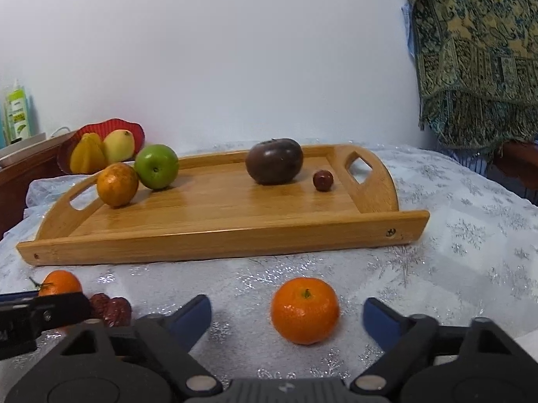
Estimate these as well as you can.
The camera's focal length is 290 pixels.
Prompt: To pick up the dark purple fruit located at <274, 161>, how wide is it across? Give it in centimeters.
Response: about 6.6 cm

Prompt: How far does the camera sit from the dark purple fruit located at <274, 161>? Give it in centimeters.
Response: about 31.3 cm

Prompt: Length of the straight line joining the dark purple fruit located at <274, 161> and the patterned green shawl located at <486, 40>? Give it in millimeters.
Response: about 731 mm

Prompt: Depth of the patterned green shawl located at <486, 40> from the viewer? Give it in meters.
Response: about 0.516 m

